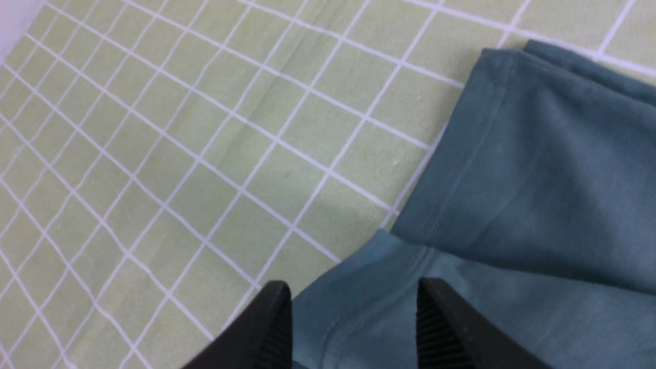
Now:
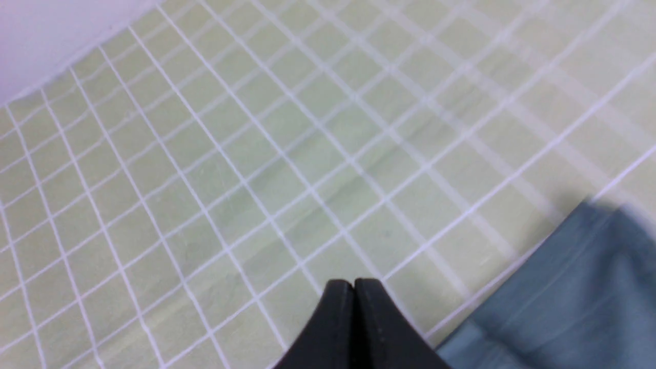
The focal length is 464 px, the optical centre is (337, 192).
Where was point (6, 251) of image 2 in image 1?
out of view
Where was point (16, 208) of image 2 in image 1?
out of view
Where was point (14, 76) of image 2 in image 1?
out of view
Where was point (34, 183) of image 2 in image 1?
out of view
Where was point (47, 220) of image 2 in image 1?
out of view
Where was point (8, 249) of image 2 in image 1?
out of view
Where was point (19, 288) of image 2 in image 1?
out of view
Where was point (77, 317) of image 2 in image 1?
out of view
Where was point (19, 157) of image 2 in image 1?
out of view
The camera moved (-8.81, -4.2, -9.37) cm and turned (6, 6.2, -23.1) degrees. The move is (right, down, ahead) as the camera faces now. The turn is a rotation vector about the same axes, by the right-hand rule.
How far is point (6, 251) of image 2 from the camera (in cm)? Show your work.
In image 1: out of view, so can't triangulate
Estimated depth ≈ 45.5 cm
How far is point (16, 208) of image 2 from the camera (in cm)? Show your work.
In image 1: out of view, so can't triangulate
Estimated depth ≈ 48.2 cm
